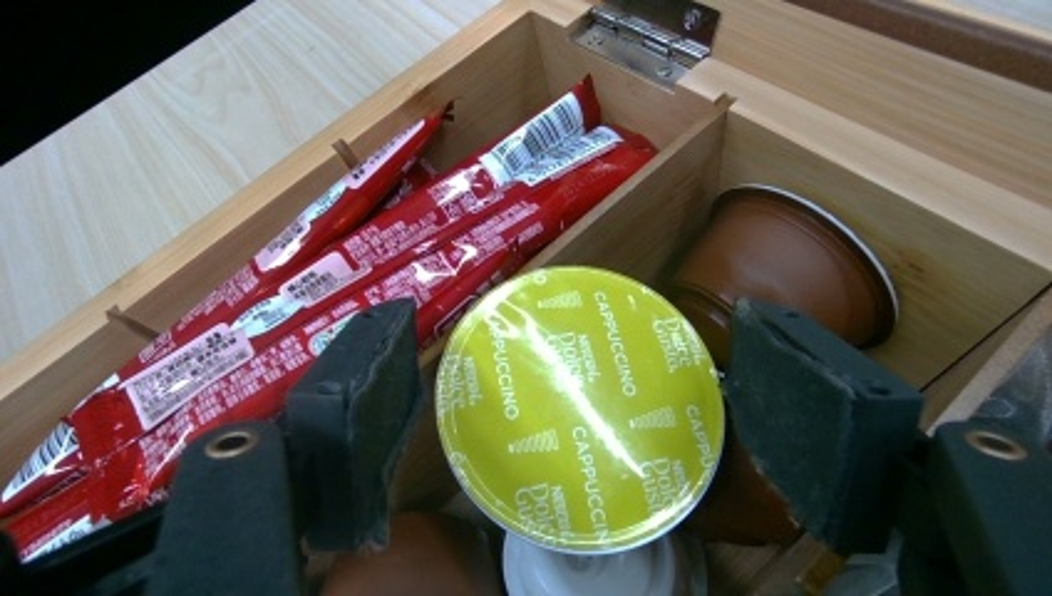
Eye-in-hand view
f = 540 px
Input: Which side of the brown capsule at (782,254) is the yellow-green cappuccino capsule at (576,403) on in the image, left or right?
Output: left
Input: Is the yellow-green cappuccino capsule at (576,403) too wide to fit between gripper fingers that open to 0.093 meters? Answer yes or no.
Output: no
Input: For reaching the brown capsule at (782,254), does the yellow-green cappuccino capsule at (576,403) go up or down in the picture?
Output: up
